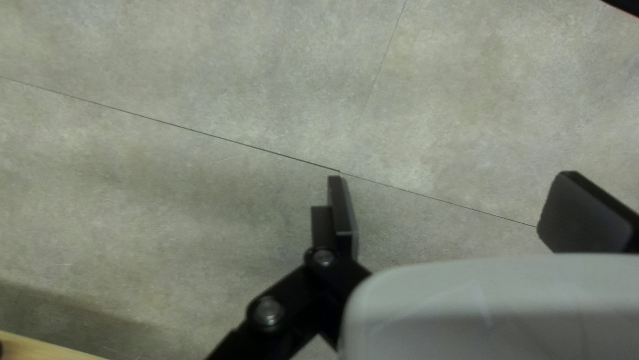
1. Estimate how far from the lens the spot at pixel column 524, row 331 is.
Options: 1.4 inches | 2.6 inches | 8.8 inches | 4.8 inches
2.6 inches
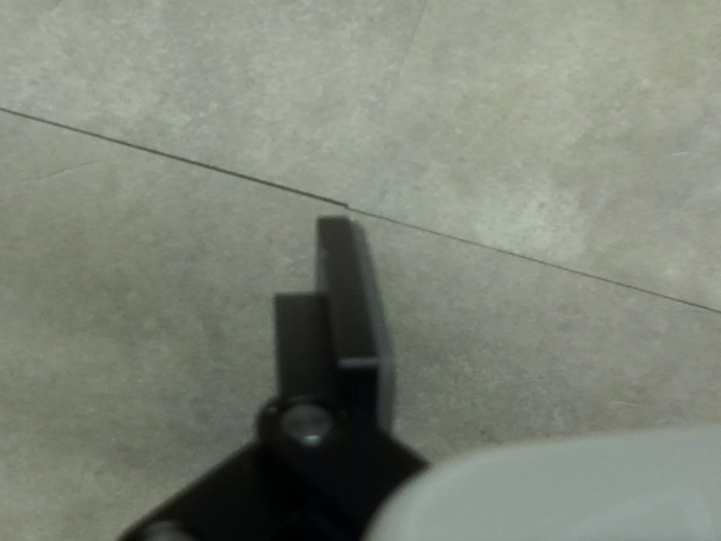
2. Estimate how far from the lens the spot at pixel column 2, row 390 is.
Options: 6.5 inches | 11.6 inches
11.6 inches
